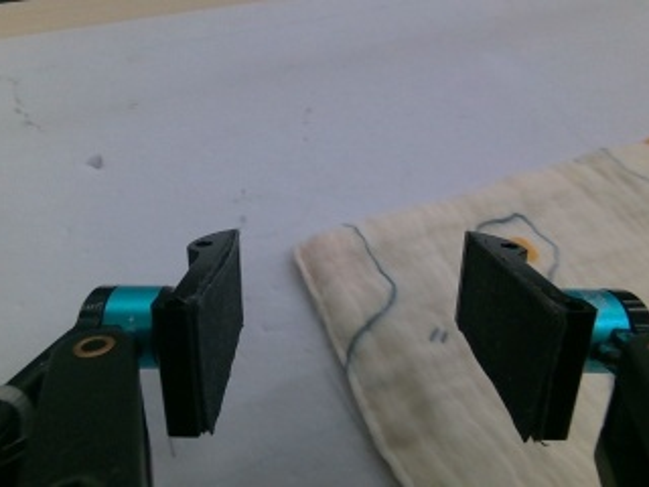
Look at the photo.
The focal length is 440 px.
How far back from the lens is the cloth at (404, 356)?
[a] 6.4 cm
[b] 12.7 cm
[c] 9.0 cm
b
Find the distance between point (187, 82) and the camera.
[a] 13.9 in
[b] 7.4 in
b
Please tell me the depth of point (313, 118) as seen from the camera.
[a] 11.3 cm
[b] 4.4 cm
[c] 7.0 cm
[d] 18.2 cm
d
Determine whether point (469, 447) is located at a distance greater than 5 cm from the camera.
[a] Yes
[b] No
a
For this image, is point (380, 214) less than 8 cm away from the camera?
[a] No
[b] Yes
a
